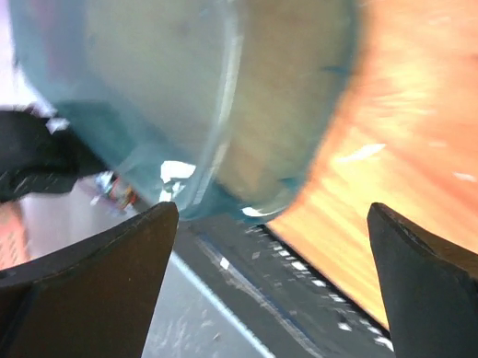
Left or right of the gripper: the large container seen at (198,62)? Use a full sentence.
The large container seen at (198,62) lies to the gripper's left.
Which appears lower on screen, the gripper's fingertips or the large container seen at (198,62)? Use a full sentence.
The gripper's fingertips are lower in the camera image.
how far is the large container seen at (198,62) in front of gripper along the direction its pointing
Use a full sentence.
Measured along the approach axis, the fingertips are short of the large container seen at (198,62) by 21.0 centimeters.
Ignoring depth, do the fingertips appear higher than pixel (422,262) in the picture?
Yes.
